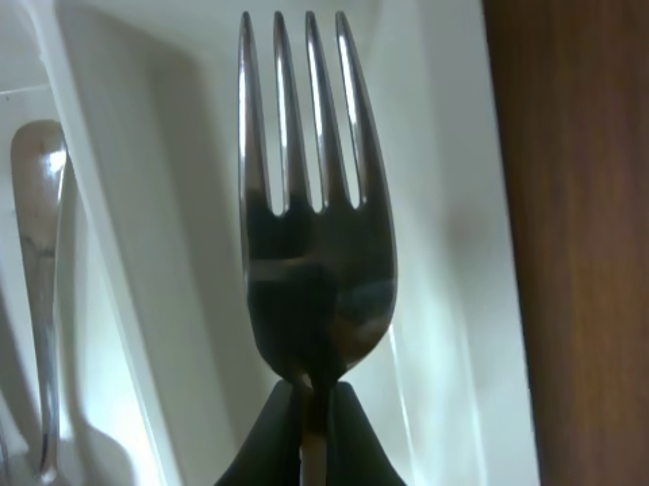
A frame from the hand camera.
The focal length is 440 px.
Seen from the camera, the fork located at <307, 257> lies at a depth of 3.4 inches.
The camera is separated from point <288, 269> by 3.4 inches.
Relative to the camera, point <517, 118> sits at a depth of 7.7 inches.
